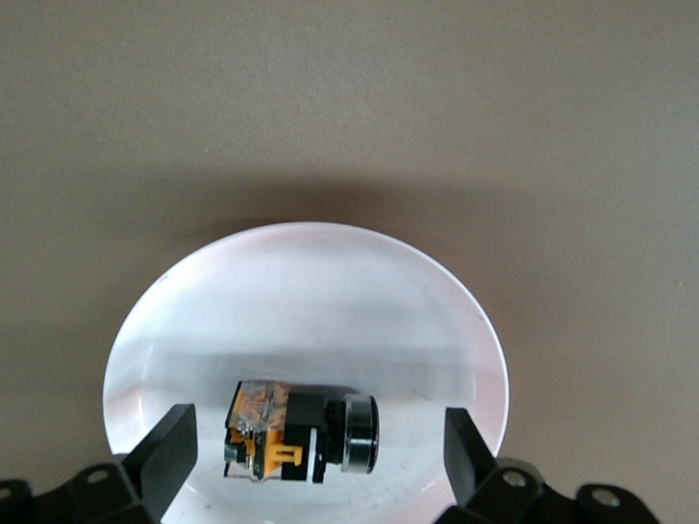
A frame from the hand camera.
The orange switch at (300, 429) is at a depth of 179 millimeters.
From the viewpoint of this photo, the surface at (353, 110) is 181 millimeters away.
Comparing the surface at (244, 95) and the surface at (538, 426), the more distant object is the surface at (538, 426).
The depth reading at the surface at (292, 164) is 185 millimeters.
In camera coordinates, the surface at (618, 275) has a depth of 210 millimeters.
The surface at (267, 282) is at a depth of 191 millimeters.
